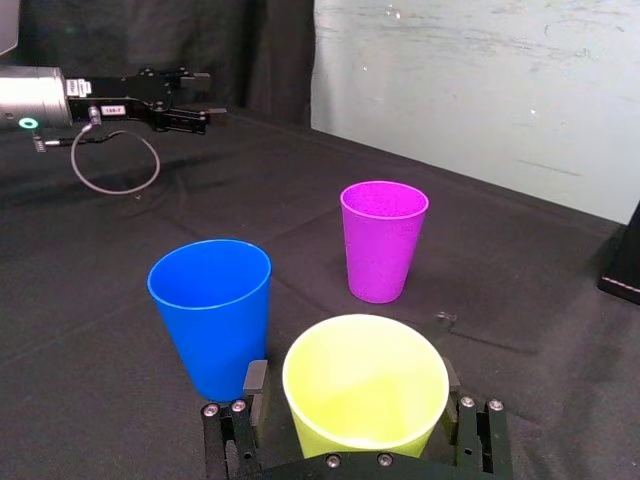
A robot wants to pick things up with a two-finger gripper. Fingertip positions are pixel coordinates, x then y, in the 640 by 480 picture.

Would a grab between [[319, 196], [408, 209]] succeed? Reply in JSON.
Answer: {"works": false, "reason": "misses"}

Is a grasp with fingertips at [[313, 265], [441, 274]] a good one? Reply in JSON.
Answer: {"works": false, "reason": "slips"}

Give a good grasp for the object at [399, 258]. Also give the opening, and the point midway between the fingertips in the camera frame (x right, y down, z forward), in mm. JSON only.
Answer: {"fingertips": [[325, 227], [437, 238]], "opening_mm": 84, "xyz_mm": [43, -10, 301]}

